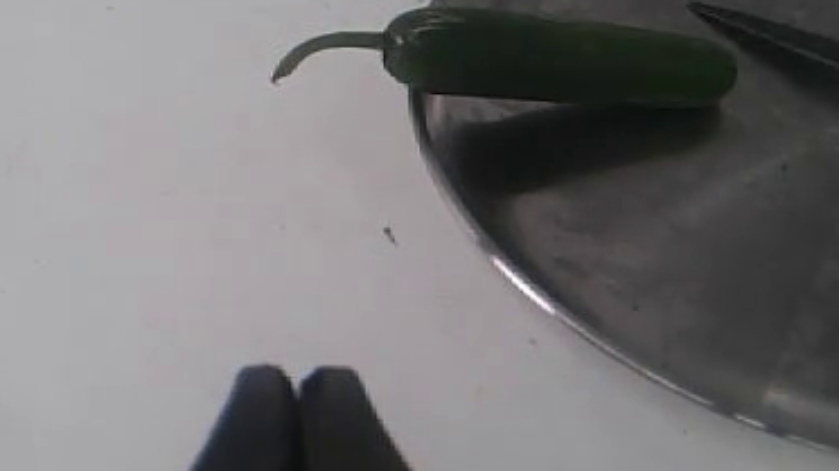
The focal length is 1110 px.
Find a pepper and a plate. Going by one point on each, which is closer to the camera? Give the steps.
Pepper: at (558, 59), depth: about 32.3 cm
Plate: at (691, 269), depth: about 29.3 cm
Compare the depths: 29.3 < 32.3
Closer: plate
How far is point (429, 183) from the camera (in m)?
0.320
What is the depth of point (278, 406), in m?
0.104
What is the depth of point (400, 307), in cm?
28.3
